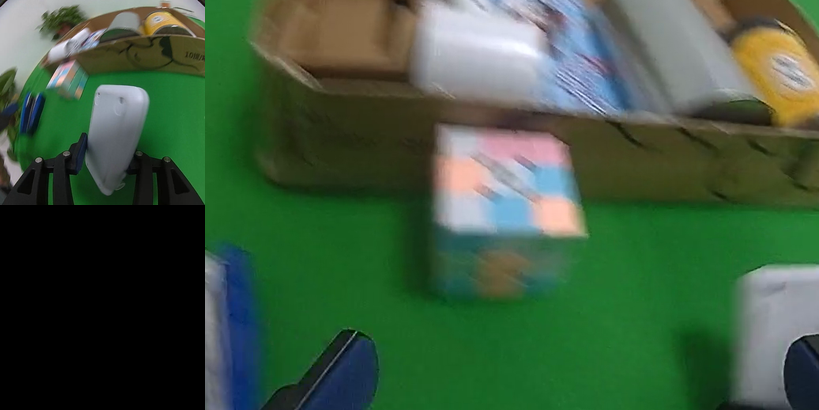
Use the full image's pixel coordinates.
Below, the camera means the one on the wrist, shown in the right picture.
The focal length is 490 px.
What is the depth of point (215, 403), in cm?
13.6
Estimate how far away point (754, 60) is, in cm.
31.1
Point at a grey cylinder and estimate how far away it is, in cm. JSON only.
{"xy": [671, 39], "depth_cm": 28.8}
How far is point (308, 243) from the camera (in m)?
0.216
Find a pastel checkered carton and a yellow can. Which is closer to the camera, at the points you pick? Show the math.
Pastel checkered carton: pixel (505, 214), depth ~ 19.7 cm
Yellow can: pixel (790, 71), depth ~ 29.8 cm
Comparison: 19.7 < 29.8
Answer: pastel checkered carton
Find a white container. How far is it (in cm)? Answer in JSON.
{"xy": [473, 47], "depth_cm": 21.6}
